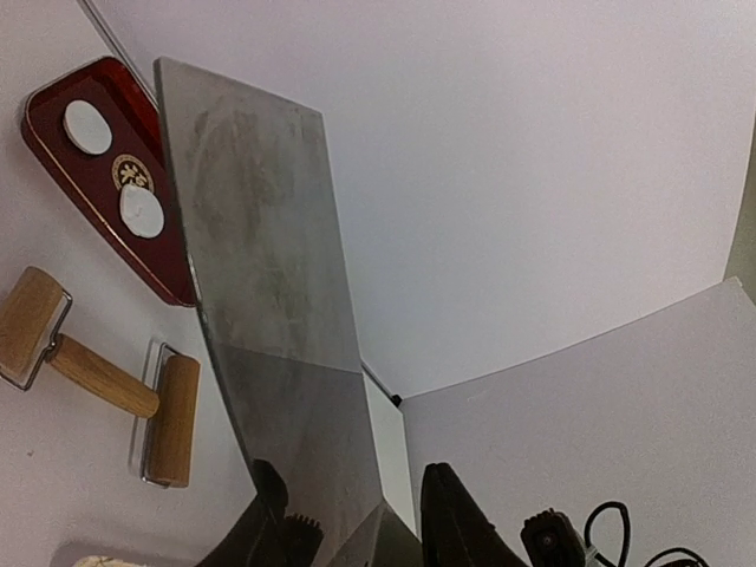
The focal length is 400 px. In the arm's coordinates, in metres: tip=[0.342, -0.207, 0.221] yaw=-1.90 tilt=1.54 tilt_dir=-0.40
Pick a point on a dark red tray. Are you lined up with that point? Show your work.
Dark red tray: pixel (90, 180)
Spot straight below the gripper: (6, 498)
Offset right in the picture ≈ -0.110 m (measured in the arm's xy plane; from this camera angle, the point appears right of the landing spot)
Offset up in the picture ≈ 0.224 m
Picture right, in the arm's axes = (cos(yaw), sin(yaw)) = (cos(-1.90), sin(-1.90)) = (-0.323, -0.946)
Picture up, in the arm's axes = (-sin(yaw), cos(yaw)) = (0.946, -0.323)
Move = offset right × picture right + offset up × picture up = -0.110 × (-0.323, -0.946) + 0.224 × (0.946, -0.323) = (0.247, 0.032) m
Target = tip + move = (0.342, -0.207) + (0.247, 0.032) = (0.589, -0.175) m
Distance to move = √(0.247² + 0.032²) = 0.249 m
Lined up (within 0.02 m)? 0.249 ≥ 0.02, so no
